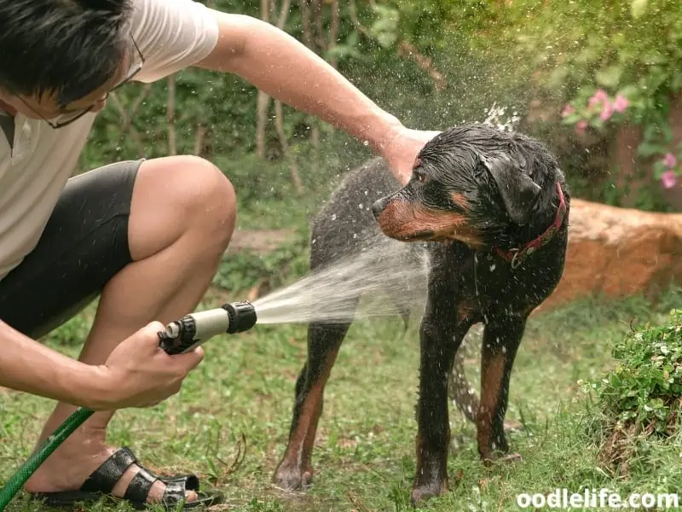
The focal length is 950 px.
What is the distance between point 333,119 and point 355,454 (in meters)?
1.54

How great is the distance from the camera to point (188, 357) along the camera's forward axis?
245 centimetres

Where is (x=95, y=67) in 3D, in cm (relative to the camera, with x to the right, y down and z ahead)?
(-58, -44, 225)

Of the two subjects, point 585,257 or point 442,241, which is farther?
point 585,257

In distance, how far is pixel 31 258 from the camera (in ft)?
10.2

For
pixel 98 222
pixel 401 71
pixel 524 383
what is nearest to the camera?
pixel 98 222

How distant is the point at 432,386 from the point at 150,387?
1.21m

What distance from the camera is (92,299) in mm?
3314

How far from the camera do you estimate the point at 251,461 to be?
13.3 ft

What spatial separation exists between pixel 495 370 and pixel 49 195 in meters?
1.70

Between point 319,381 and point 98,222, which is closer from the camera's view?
point 98,222

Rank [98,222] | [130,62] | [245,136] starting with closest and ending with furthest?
[130,62]
[98,222]
[245,136]

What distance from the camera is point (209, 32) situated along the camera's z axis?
309 centimetres

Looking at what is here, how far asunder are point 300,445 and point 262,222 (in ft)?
13.6

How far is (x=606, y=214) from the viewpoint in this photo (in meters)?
6.46

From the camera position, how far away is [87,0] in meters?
2.23

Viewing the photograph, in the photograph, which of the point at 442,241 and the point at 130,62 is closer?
the point at 130,62

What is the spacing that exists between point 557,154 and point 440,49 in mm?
1192

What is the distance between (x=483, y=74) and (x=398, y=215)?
2.66m

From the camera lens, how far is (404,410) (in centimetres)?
496

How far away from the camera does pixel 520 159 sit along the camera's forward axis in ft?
10.2

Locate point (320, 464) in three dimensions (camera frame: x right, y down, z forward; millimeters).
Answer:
(-89, 885, 4039)

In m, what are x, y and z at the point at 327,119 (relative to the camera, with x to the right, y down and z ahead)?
(-0.05, -0.48, 3.33)
